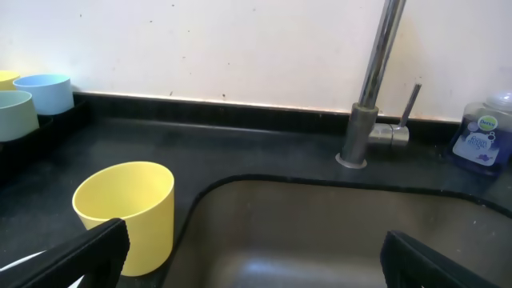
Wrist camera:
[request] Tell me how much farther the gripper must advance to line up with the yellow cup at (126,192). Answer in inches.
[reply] 5.1
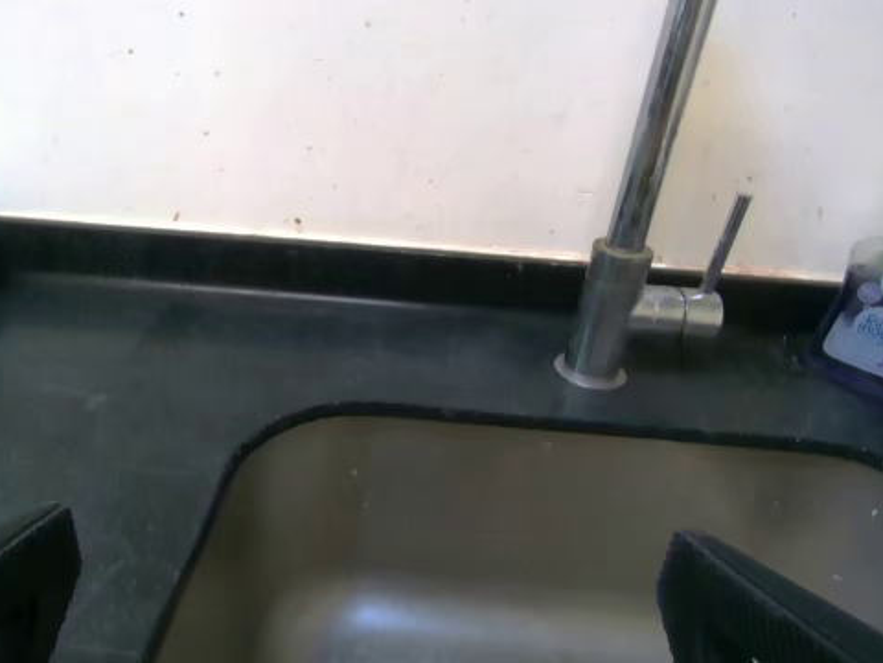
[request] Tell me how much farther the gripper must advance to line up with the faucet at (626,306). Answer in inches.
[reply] 11.0
